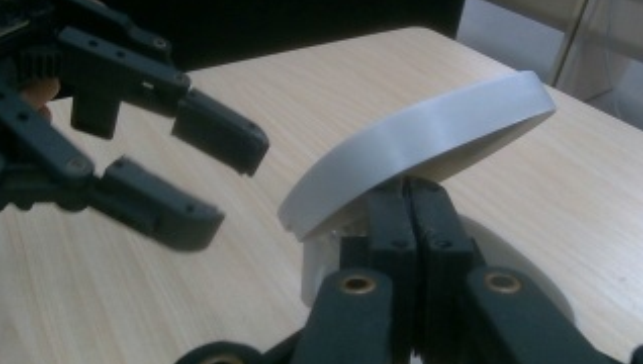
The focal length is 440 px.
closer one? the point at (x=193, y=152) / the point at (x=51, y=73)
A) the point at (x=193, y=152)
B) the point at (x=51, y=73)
B
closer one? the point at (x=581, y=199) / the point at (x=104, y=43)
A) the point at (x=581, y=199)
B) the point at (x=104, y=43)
B
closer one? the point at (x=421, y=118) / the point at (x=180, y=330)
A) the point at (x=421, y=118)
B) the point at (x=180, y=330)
A
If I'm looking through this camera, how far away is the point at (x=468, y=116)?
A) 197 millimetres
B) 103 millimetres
B
